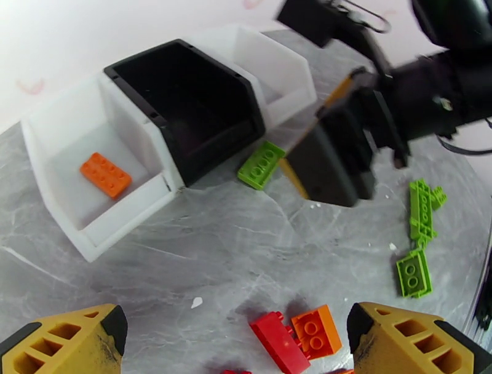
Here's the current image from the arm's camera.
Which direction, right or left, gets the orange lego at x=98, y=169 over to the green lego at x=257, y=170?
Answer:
Right
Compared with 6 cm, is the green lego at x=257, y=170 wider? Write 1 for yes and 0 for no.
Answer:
0
